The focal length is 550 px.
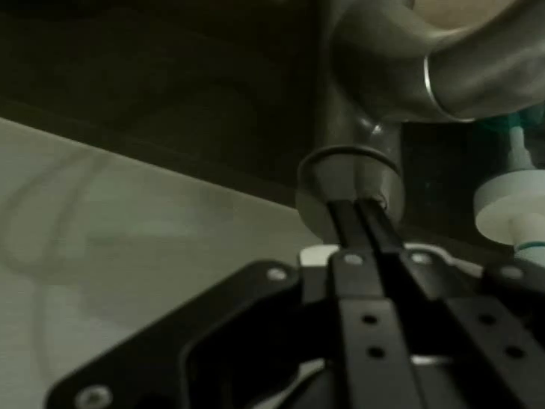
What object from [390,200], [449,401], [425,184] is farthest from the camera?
[425,184]

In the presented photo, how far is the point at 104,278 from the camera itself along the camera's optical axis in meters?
0.311

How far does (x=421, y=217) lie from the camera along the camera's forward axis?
379mm

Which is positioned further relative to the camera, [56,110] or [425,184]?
[425,184]

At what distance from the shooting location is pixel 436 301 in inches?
4.35

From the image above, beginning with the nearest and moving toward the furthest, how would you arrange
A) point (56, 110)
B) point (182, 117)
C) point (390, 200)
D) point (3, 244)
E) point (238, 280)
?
point (238, 280) < point (390, 200) < point (3, 244) < point (56, 110) < point (182, 117)

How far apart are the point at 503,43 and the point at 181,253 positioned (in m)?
0.230

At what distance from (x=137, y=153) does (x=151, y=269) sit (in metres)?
0.075

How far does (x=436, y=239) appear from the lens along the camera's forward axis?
38.0 cm

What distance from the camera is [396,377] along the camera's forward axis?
83 millimetres

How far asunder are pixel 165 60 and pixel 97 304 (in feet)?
0.546

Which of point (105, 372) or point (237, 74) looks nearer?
point (105, 372)

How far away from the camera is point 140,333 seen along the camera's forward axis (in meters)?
0.103

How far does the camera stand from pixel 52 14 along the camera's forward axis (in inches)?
13.74

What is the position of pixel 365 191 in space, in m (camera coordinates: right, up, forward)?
(0.040, 0.006, 0.237)

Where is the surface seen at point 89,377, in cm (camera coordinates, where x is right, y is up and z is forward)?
(-3.0, -2.9, 9.1)

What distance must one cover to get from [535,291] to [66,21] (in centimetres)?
33.1

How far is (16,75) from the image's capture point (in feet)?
1.084

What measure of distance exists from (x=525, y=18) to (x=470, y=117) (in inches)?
1.81

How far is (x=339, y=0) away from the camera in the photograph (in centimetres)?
30.5

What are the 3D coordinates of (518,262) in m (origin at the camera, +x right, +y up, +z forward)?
(0.056, -0.013, 0.126)

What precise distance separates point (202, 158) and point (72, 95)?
9.0 centimetres

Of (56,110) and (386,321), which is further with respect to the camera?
(56,110)
